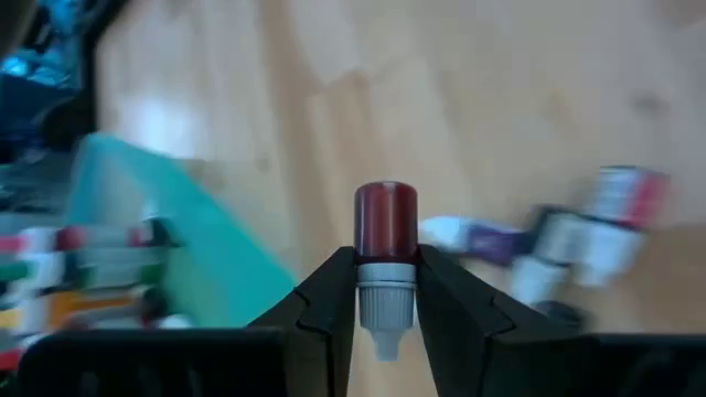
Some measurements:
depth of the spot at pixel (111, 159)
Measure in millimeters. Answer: 328 mm
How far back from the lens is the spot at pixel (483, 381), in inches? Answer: 2.4 in
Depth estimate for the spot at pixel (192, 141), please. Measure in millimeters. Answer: 342 mm
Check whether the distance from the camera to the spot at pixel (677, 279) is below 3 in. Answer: no
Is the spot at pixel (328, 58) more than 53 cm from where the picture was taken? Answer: no
